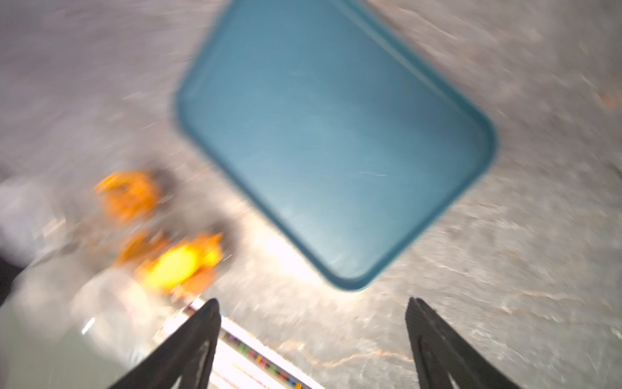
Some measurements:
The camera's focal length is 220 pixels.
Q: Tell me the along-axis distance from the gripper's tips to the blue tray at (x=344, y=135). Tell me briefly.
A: Approximately 17.6 cm.
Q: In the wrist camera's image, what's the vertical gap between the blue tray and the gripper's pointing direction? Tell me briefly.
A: Should be 3.0 cm up.
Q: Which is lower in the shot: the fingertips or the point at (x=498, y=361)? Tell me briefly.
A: In the shot, the point at (x=498, y=361) appears lower than the fingertips.
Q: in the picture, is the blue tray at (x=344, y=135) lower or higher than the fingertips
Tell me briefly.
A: The blue tray at (x=344, y=135) is higher in the picture.
